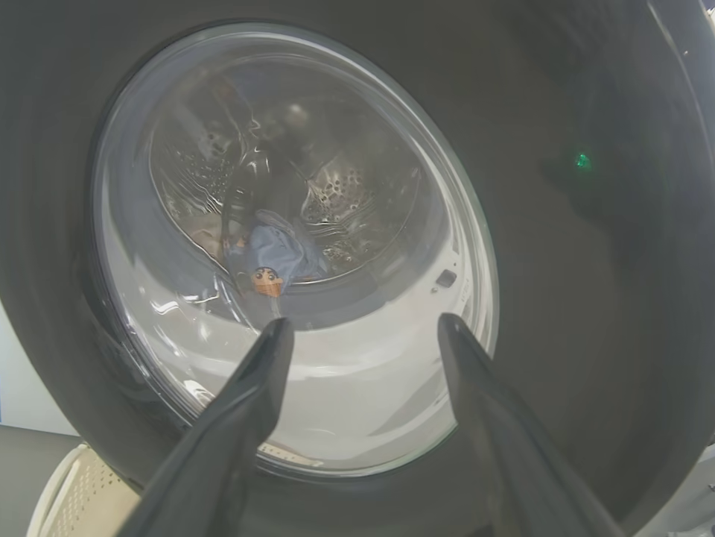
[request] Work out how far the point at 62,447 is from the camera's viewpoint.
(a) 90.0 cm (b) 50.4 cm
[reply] (b) 50.4 cm
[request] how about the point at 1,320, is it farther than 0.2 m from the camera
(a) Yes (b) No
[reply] (a) Yes
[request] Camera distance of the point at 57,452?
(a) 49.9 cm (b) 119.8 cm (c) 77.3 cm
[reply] (a) 49.9 cm
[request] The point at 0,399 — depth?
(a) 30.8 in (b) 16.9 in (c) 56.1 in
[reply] (b) 16.9 in
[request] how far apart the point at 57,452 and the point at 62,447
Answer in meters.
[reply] 0.007 m
